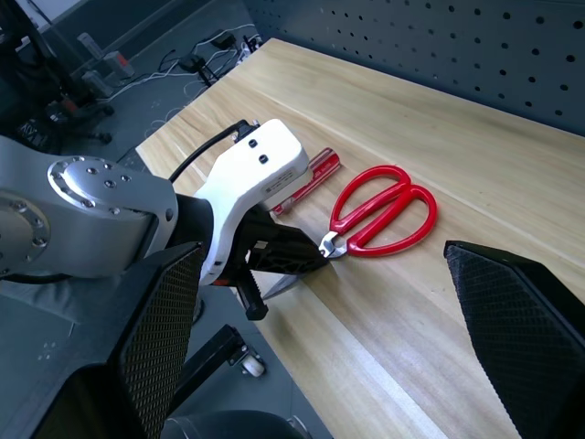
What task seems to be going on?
A robot arm seems to be handling the tools on a table.
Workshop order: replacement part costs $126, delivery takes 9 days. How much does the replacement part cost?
The replacement part costs $126.
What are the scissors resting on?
The wooden tabletop
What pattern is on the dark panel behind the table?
Holes
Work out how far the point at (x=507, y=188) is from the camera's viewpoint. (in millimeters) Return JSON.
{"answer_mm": 275}
